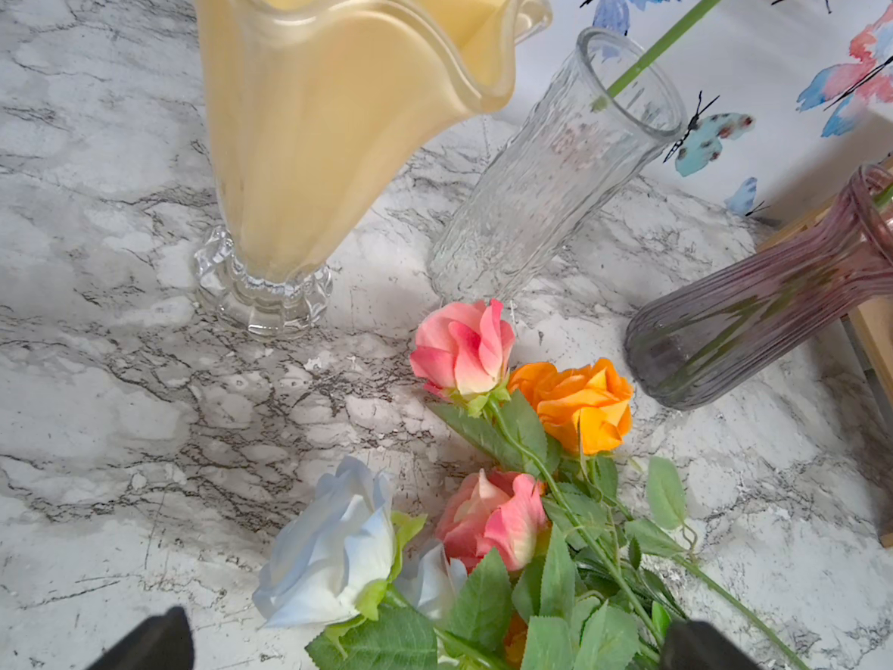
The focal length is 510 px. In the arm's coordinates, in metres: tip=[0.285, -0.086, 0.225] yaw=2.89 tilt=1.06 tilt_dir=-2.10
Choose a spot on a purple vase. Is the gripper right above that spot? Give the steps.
Purple vase: pixel (791, 285)
Where the gripper would land: (244, 659)
Offset right in the picture ~ 0.319 m
Offset up in the picture ~ 0.217 m
Picture right, in the arm's axes = (cos(yaw), sin(yaw)) = (cos(2.89), sin(2.89)) = (-0.969, 0.249)
Picture up, in the arm's axes = (-sin(yaw), cos(yaw)) = (-0.249, -0.969)
Move = offset right * picture right + offset up * picture up = 0.319 * (-0.969, 0.249) + 0.217 * (-0.249, -0.969) = (-0.363, -0.131) m
New position = tip + move = (0.285, -0.086) + (-0.363, -0.131) = (-0.078, -0.217) m
Distance to move = sqrt((-0.363)**2 + (-0.131)**2) = 0.386 m
Lined up (within 0.02 m)? 0.386 >= 0.02, so no
